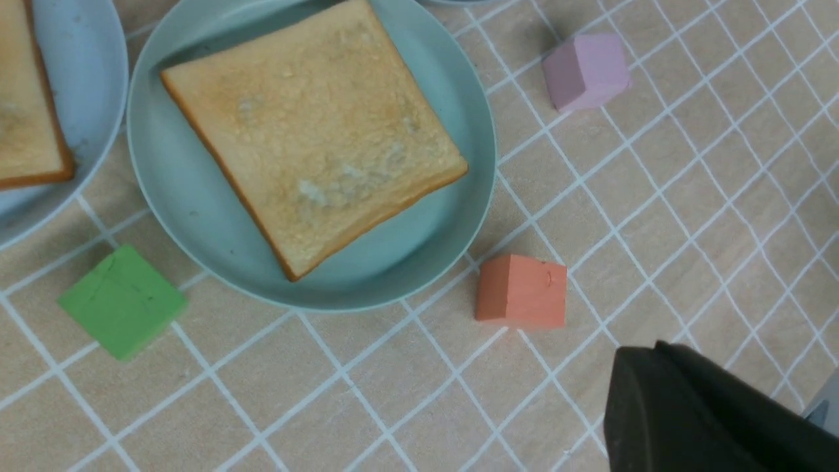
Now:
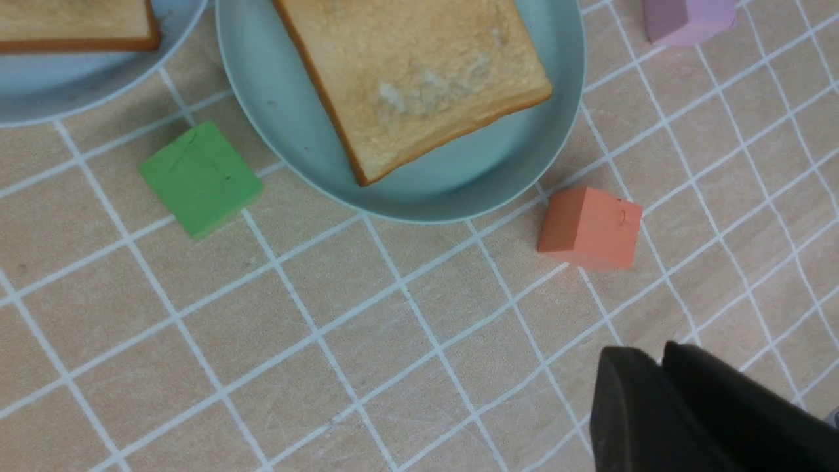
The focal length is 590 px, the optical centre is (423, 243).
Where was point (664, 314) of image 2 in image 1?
[606, 363]
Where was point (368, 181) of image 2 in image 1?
[297, 276]
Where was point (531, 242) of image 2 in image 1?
[469, 312]
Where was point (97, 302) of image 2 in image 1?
[30, 438]
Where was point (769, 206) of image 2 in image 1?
[693, 244]
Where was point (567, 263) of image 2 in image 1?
[506, 327]
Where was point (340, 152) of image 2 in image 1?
[267, 251]
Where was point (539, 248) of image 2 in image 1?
[476, 316]
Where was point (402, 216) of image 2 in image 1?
[334, 306]
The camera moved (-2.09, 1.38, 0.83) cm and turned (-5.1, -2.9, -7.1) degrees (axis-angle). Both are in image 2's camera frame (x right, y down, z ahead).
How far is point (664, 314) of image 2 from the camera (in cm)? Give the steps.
Same point in image 1: (606, 363)
Lens distortion: small
Corrected for the turn = (606, 363) rotated by (5.1, 2.9, 7.1) degrees = (623, 334)
Parallax in x = 623 − 664 = -41 px
Pixels from centre = 623 − 423 = 200 px
Depth = (focal length × move right − pixels from centre × move ahead) ÷ parallax = (590 × (-2.09) − 200 × 0.83) ÷ (-41) = (-1233.1 − 166) ÷ (-41) = -1399.1 ÷ (-41) = 34.1 cm
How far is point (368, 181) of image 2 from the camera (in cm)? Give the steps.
Same point in image 1: (297, 276)
Lens distortion: small
Corrected for the turn = (297, 276) rotated by (5.1, 2.9, 7.1) degrees = (328, 210)
Parallax in x = 328 − 368 = -40 px
Pixels from centre = 328 − 423 = -95 px
Depth = (focal length × move right − pixels from centre × move ahead) ÷ parallax = (590 × (-2.09) − (-95) × 0.83) ÷ (-40) = (-1233.1 − (-78.85)) ÷ (-40) = -1154.25 ÷ (-40) = 28.9 cm
